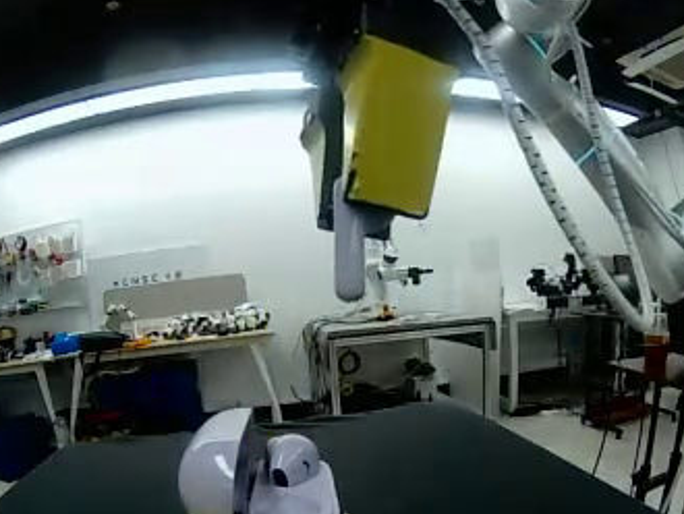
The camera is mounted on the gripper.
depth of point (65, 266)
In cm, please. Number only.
280

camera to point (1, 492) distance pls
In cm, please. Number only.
171

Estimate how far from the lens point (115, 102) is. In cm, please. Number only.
266

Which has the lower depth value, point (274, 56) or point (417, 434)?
point (417, 434)

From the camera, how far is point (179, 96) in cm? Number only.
282

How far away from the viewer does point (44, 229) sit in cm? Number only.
281

